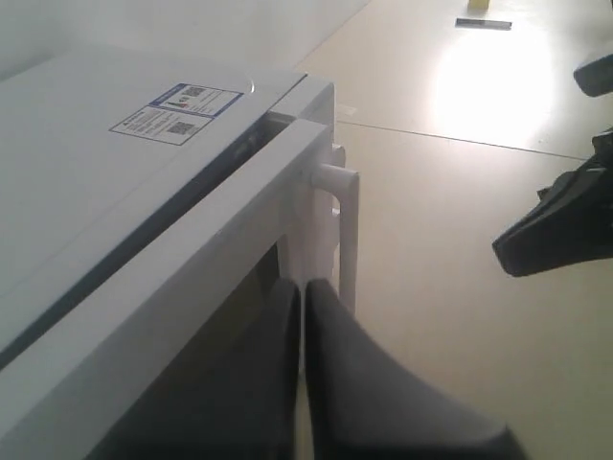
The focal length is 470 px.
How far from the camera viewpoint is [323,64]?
113.4cm

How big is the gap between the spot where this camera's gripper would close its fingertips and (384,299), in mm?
425

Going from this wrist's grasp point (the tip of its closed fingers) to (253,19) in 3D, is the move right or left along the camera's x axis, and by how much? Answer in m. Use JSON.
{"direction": "left", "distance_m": 0.095}

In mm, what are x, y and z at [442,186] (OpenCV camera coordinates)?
(201, -33, 689)

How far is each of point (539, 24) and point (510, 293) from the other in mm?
975

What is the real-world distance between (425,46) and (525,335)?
0.87 meters

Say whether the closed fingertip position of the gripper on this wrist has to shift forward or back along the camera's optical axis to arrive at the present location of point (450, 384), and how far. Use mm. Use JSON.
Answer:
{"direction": "forward", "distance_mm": 324}

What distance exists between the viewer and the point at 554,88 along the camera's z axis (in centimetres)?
92.2

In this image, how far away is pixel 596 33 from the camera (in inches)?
44.95

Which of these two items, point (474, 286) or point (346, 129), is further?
point (346, 129)

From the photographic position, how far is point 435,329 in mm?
495

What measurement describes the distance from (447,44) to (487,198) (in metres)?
0.65

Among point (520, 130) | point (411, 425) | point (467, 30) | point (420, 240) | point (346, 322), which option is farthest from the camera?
point (467, 30)

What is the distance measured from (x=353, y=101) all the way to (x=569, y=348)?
62.3 centimetres

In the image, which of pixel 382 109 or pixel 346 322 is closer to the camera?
pixel 346 322

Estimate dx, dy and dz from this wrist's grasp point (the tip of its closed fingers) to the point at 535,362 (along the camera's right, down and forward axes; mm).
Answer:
(220, 116, 337)

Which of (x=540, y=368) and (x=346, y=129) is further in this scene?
(x=346, y=129)

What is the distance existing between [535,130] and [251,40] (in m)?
0.52

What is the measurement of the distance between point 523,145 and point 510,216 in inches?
7.79

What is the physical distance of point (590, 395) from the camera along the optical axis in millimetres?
428

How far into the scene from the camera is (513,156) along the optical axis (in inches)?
28.99

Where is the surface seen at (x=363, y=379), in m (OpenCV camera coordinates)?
(0.009, 0.026, 0.071)

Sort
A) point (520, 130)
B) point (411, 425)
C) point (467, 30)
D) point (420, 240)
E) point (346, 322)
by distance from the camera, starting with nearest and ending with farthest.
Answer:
point (411, 425) < point (346, 322) < point (420, 240) < point (520, 130) < point (467, 30)

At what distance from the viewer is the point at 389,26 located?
1.32m

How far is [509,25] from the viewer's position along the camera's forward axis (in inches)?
48.67

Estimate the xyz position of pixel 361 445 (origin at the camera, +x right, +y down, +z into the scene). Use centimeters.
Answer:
(0.6, 2.5, 5.1)

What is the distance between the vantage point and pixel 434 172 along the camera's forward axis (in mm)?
718
